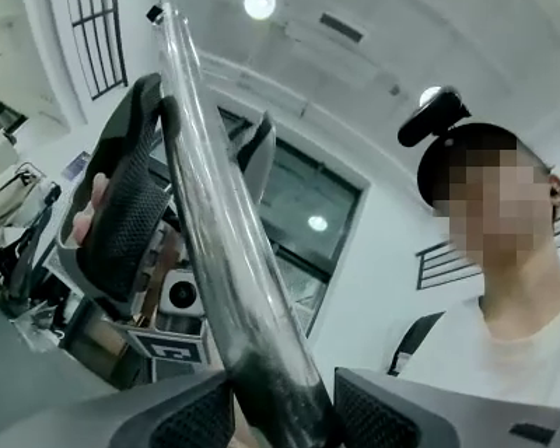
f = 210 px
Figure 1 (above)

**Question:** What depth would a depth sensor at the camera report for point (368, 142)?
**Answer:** 360 cm

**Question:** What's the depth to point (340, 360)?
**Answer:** 226 cm

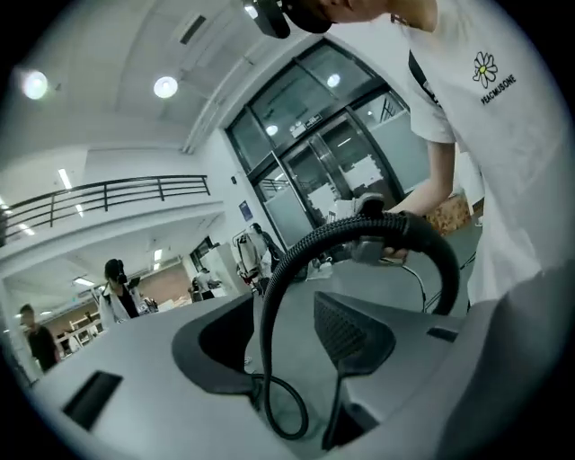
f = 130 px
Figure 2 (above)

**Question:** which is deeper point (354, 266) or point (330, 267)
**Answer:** point (330, 267)

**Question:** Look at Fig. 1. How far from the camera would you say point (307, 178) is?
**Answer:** 390 cm

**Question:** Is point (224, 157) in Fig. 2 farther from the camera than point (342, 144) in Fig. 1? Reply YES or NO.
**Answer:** NO

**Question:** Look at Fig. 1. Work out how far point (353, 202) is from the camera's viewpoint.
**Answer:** 398 cm

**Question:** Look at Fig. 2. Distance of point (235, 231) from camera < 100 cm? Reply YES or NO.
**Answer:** NO

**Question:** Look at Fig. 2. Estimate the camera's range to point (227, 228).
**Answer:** 375 cm

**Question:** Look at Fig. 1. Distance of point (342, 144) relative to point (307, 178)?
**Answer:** 92 cm

